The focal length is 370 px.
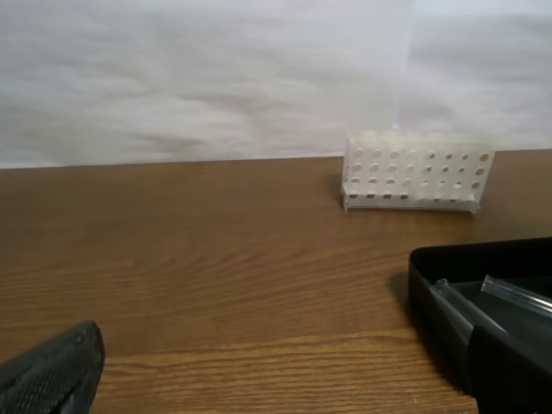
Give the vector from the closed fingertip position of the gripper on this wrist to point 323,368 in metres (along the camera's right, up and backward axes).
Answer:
(0.035, -0.089, -0.191)

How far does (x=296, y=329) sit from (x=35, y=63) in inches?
20.43

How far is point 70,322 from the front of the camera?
328mm

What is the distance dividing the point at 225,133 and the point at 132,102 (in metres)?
0.148

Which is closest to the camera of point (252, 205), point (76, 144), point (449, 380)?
point (449, 380)

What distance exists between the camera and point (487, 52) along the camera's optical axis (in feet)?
1.933

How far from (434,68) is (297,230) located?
367mm

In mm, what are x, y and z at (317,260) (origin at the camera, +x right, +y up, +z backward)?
(46, -58, -405)

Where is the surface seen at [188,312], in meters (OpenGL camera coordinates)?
(-0.080, -0.096, -0.339)

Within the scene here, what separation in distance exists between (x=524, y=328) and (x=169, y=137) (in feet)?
1.740

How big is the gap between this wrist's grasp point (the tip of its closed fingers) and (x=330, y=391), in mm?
204

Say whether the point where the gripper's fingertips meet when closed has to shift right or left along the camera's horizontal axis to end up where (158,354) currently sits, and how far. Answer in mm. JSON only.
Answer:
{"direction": "left", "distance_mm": 97}

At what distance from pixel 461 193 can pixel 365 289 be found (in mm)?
229

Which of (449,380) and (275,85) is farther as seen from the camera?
(275,85)

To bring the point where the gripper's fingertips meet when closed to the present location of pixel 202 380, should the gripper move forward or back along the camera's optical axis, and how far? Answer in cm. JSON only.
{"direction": "forward", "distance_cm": 18.4}

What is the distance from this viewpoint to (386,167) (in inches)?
18.60

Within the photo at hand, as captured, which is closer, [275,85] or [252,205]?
[252,205]

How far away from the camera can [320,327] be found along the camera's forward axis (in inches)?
12.71

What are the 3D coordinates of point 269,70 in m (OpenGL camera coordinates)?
(-0.010, 0.208, -0.568)

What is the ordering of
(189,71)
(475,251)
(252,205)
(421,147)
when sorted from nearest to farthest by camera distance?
(475,251), (421,147), (252,205), (189,71)

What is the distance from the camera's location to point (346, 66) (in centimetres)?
57.6

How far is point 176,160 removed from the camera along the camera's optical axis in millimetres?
626

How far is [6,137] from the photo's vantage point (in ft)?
1.900

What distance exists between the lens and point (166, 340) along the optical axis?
0.312m

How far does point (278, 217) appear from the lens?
1.571 feet

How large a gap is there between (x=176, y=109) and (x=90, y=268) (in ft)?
0.957

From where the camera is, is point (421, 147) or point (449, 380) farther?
point (421, 147)
